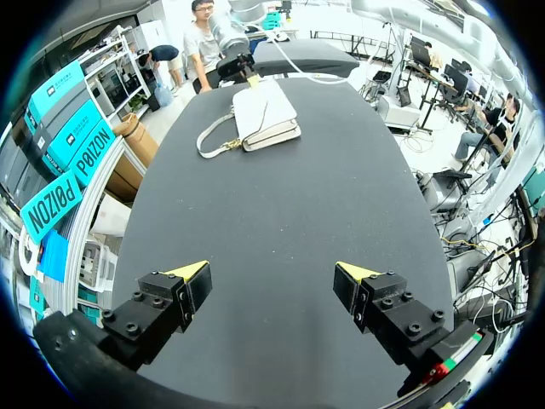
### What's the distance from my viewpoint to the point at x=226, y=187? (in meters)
0.352

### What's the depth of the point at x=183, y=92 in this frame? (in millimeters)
2827

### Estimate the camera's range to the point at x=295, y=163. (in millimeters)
366

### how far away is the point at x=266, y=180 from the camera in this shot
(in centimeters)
35.1

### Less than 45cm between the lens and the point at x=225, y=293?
Yes.

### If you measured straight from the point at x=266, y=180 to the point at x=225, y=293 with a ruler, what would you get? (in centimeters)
22.0

